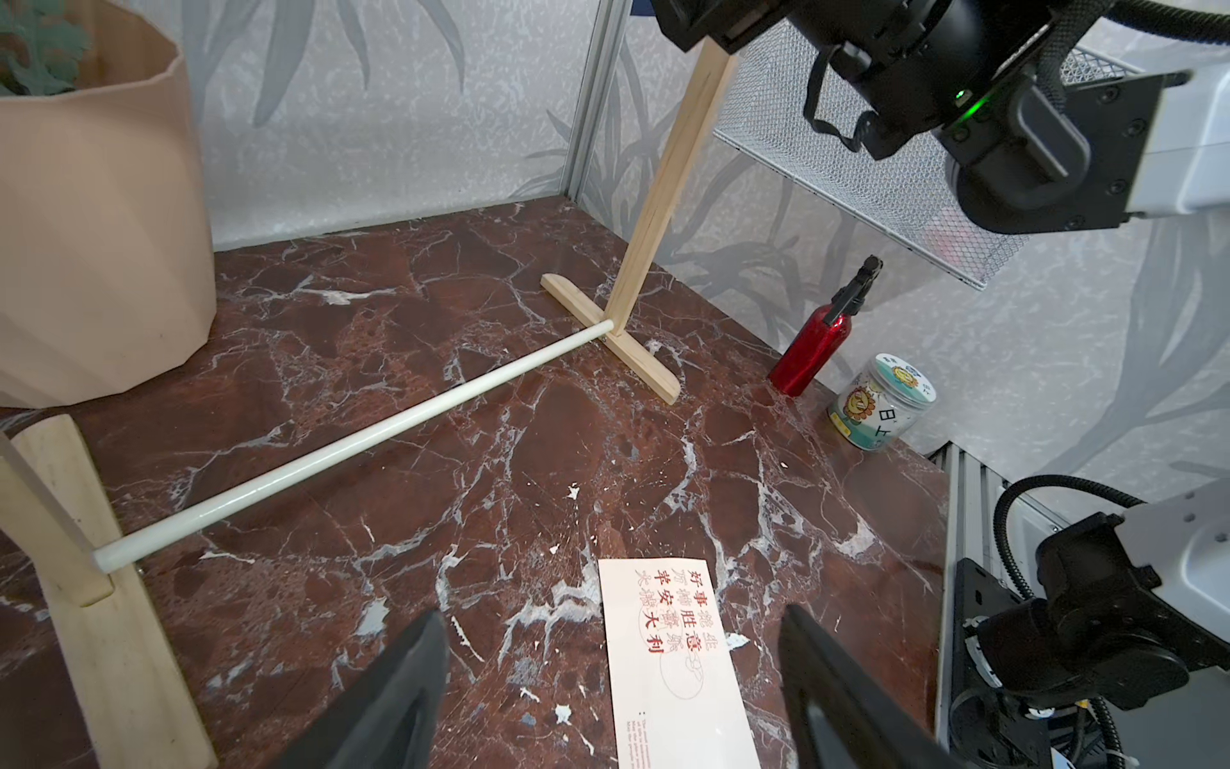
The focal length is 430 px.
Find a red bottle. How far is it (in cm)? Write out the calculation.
Position in the image: (826, 329)
Opposite edges: (777, 389), (881, 262)
Size in pixels = √((881 − 777)² + (389 − 262)²) = 164 px
True size ≈ 18.7 cm
Depth = focal length × true size ÷ size in pixels = 430 × 18.7 ÷ 164 = 49.0 cm
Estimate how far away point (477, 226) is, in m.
0.60
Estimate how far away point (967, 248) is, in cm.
43.5
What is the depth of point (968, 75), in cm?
21.1
